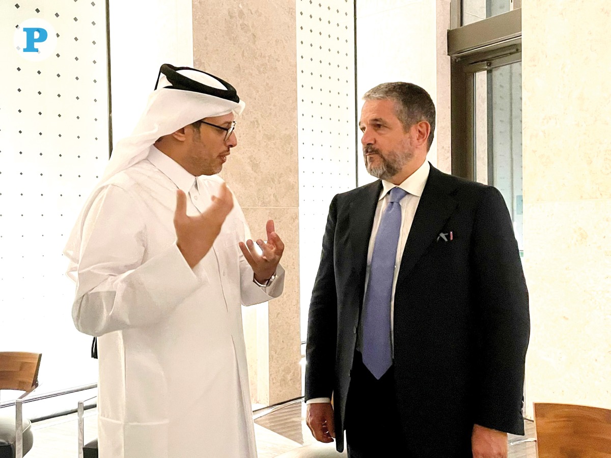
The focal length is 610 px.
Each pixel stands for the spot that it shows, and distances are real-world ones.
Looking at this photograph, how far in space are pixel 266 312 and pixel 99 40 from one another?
2.38 meters

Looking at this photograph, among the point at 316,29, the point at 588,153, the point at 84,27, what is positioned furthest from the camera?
the point at 316,29

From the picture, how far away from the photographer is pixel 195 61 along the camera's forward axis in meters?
4.17

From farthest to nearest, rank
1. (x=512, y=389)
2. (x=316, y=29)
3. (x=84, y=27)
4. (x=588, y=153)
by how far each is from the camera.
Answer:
(x=316, y=29) > (x=84, y=27) > (x=588, y=153) > (x=512, y=389)

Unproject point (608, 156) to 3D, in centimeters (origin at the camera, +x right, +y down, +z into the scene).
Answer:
(176, -42, 353)

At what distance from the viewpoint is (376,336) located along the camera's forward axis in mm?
2074

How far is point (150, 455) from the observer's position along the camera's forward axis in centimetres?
181

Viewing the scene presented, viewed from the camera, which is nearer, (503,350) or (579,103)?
(503,350)

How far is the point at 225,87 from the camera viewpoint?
81.0 inches

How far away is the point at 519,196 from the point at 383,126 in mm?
3378

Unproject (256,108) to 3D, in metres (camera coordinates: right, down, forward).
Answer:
(-0.37, -0.91, 4.57)

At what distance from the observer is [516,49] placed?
5.14m

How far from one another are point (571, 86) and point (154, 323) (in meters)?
3.05

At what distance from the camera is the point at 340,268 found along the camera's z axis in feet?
7.29

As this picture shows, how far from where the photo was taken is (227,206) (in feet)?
5.53

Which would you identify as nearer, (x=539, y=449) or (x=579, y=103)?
(x=539, y=449)

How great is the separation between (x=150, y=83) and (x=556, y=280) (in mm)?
3121

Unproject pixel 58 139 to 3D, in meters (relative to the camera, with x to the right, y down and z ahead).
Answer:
(-1.75, -0.63, 4.29)

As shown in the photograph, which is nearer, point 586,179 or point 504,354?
point 504,354

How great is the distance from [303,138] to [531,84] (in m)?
2.36

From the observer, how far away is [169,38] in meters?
4.36

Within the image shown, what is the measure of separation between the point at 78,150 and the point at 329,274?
2.79 metres

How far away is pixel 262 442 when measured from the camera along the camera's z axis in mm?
4031
